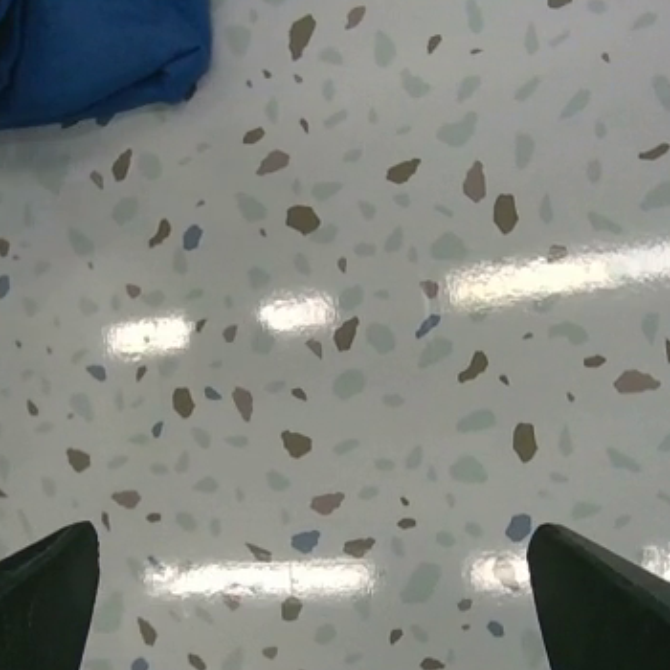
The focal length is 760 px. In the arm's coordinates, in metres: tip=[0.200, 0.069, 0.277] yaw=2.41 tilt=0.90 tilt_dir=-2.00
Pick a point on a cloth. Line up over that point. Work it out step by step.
Cloth: at (43, 46)
Going straight down, the gripper lands at: (494, 465)
Error right in the picture ≈ -0.252 m
Error up in the picture ≈ 0.242 m
Picture right, in the arm's axes = (cos(yaw), sin(yaw)) = (cos(2.41), sin(2.41)) = (-0.744, 0.668)
Picture up, in the arm's axes = (-sin(yaw), cos(yaw)) = (-0.668, -0.744)
Move = error right × picture right + error up × picture up = -0.252 × (-0.744, 0.668) + 0.242 × (-0.668, -0.744) = (0.026, -0.348) m
New position = tip + move = (0.200, 0.069) + (0.026, -0.348) = (0.226, -0.279) m
Length of the move = √(0.026² + (-0.348)²) = 0.349 m
Lined up before the move (within 0.02 m)? 0.349 ≥ 0.02, so no
